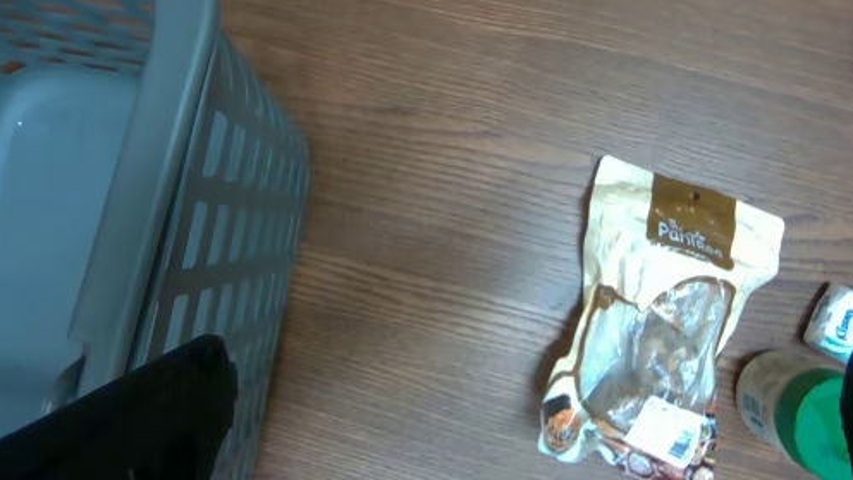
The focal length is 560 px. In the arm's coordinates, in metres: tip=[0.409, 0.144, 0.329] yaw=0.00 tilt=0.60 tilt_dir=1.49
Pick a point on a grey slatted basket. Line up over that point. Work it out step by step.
Grey slatted basket: pixel (76, 171)
Going straight down, the gripper lands at: (480, 279)
Error right in the picture: about -0.295 m
Error up in the picture: about 0.074 m
Picture right, in the arm's axes = (cos(yaw), sin(yaw)) = (cos(0.00), sin(0.00)) = (1.000, 0.000)
Picture up, in the arm's axes = (-sin(yaw), cos(yaw)) = (0.000, 1.000)
Move = error right * picture right + error up * picture up = -0.295 * (1.000, 0.000) + 0.074 * (0.000, 1.000) = (-0.295, 0.074) m
Goal = tip + move = (0.409, 0.144) + (-0.295, 0.074) = (0.114, 0.218) m
Length of the move = sqrt((-0.295)^2 + 0.074^2) = 0.304 m
Lined up before moving (within 0.02 m)? 0.304 >= 0.02, so no
